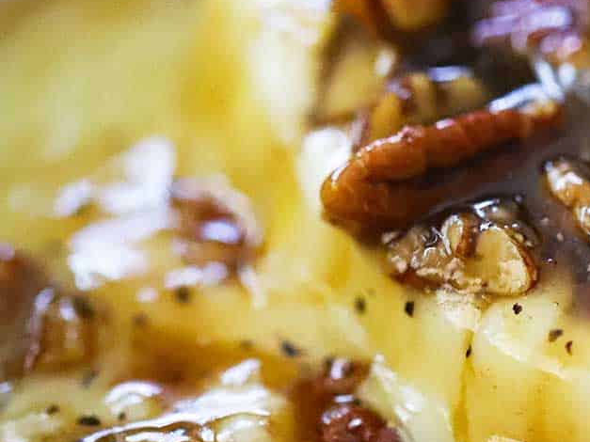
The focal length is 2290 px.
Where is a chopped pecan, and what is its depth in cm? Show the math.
Location: (422, 154)
Opposite edges: (326, 211), (557, 103)
Span in the image = sqrt((557 - 326)**2 + (211 - 103)**2) = 255 px
Physical span ~ 2.5 cm
Depth = focal length * physical span / span in the image = 2290 * 2.5 / 255 = 22.5 cm
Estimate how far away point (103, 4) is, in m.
0.29
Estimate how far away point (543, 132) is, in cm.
22.8
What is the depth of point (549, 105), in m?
0.23
